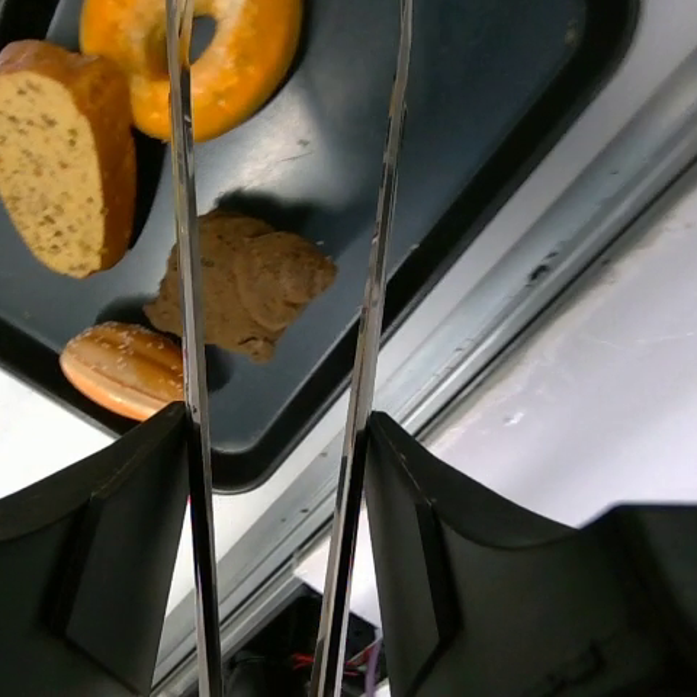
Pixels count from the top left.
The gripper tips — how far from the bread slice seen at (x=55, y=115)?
17.6 cm.
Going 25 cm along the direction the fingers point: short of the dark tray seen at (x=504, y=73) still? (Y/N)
N.
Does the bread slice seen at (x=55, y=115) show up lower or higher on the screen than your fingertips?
Higher.
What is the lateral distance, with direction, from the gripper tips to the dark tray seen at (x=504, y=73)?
Right: 9.7 cm.
